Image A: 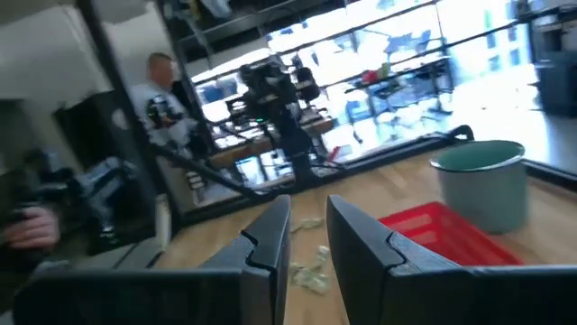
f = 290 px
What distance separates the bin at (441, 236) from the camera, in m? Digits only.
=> 0.387
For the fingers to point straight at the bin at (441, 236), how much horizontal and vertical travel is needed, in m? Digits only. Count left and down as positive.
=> (-0.194, 0.173)
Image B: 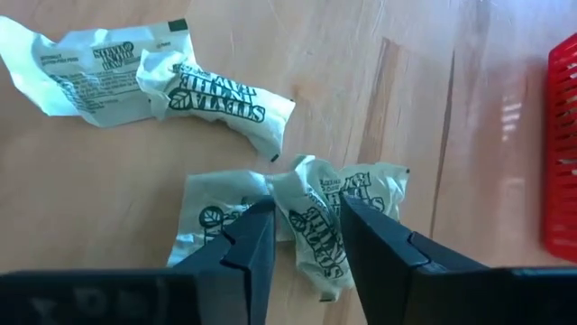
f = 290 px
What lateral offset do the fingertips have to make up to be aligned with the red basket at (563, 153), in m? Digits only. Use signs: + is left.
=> -0.137
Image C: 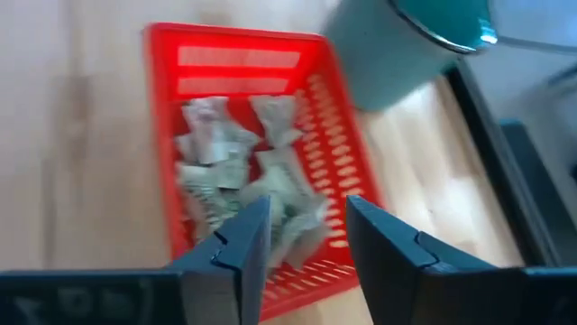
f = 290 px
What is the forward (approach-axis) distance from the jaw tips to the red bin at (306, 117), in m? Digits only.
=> 0.116
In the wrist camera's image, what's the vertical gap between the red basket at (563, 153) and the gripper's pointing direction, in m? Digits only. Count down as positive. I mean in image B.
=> -0.005
